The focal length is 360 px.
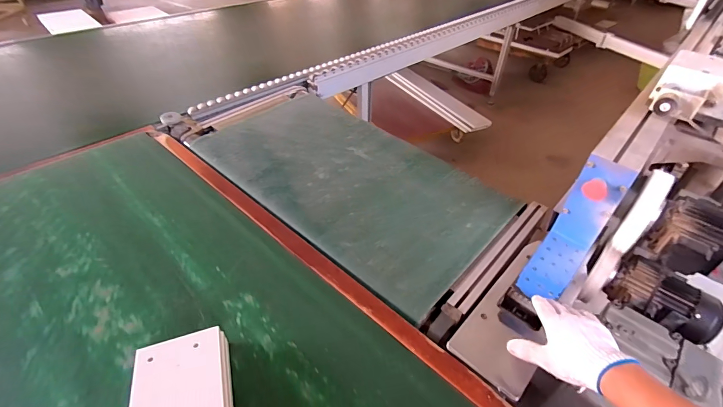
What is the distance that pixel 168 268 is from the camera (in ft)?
2.479

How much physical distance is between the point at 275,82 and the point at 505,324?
1245mm

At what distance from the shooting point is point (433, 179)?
3.213 ft

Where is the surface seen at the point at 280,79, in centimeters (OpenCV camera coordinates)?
(-33.4, -51.7, 149.1)

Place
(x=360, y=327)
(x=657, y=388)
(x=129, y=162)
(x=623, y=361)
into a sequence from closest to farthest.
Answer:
(x=657, y=388)
(x=623, y=361)
(x=360, y=327)
(x=129, y=162)

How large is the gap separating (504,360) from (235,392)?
1.503 feet

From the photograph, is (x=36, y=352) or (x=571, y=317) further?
(x=36, y=352)

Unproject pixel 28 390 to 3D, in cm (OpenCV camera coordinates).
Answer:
(-51.6, 29.0, 56.9)

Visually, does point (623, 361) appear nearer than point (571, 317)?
Yes

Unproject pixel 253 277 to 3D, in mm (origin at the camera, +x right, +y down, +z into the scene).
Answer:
(-221, 152, 741)

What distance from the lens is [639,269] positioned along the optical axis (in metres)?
0.816

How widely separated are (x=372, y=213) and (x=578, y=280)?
470 mm

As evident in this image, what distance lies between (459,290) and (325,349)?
0.285 m

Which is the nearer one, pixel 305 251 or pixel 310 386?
pixel 310 386

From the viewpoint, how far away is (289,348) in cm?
63.1

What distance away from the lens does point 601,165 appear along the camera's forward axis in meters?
0.650

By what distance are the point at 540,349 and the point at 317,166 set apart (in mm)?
692

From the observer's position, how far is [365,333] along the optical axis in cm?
64.8

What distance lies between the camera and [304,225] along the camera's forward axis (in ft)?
2.800

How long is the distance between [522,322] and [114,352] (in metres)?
0.729

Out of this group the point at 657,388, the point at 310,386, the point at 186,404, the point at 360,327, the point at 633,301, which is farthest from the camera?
the point at 633,301

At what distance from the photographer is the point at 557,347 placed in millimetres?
517

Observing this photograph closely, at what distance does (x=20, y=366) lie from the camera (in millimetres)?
594
